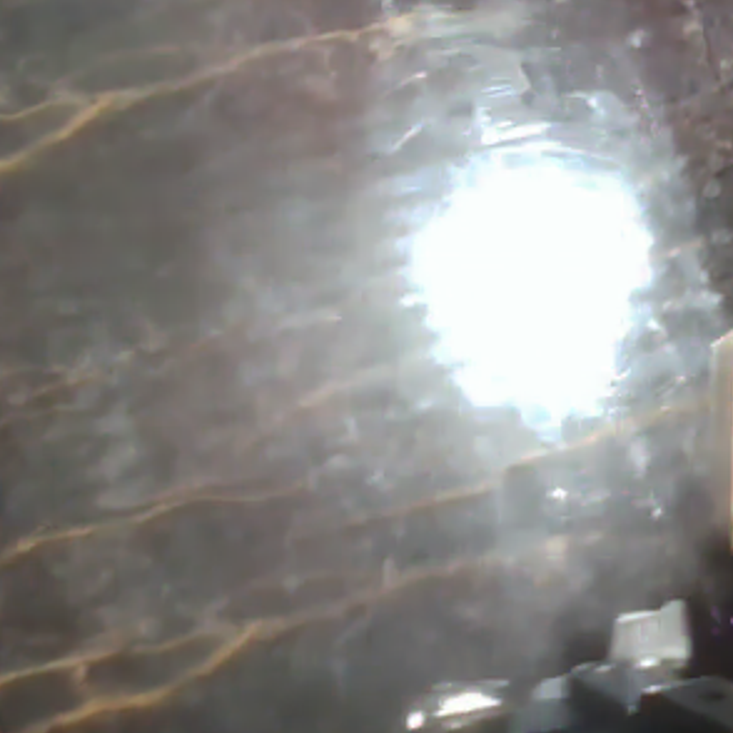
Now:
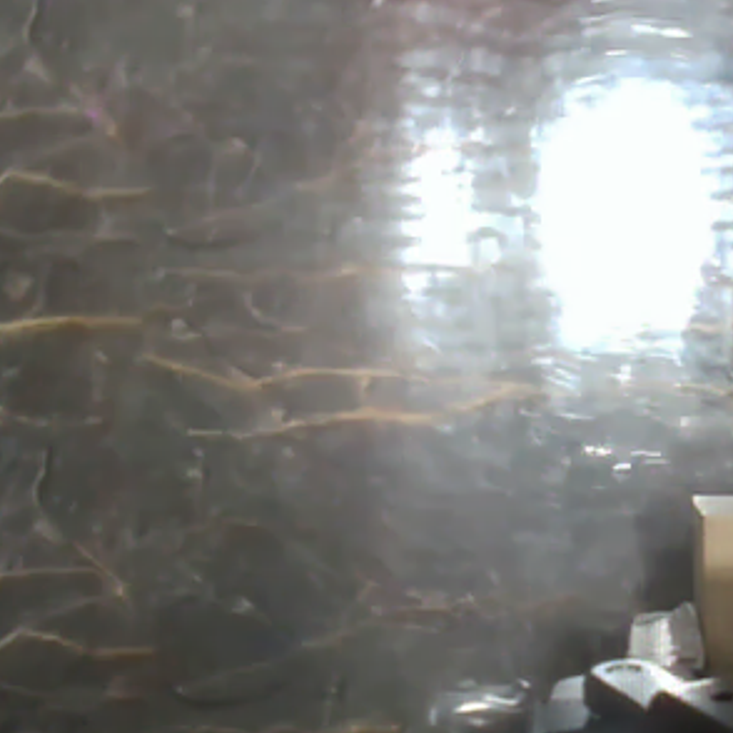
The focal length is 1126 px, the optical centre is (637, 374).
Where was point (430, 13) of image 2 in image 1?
[39, 224]
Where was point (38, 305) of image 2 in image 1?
out of view
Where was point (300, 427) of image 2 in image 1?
out of view
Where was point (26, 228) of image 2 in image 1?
out of view
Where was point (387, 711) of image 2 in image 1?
out of view
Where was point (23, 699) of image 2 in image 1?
out of view
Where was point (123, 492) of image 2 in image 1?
out of view
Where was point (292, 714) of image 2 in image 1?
out of view
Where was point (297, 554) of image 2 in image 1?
out of view
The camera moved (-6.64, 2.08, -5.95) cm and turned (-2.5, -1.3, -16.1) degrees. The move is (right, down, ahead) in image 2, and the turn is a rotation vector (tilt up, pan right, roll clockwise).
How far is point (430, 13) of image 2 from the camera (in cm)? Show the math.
Match in image 1: (39, 224)
Lens distortion: small
Corrected for the turn = (39, 224) rotated by (2.5, 1.3, 16.1) degrees = (137, 20)
Disparity in x = 137 - 430 = -293 px
Pixels from centre = 137 - 637 = -500 px
Depth = (focal length * move right - pixels from centre * move ahead) / disparity = (1126 * (-6.64) - (-500) * (-5.95)) / (-293) = (-7476.64 - 2975) / (-293) = -10451.64 / (-293) = 35.7 cm
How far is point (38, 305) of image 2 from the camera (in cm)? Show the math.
Match in image 1: out of view, so can't triangulate
Depth by eye ≈ 36.2 cm
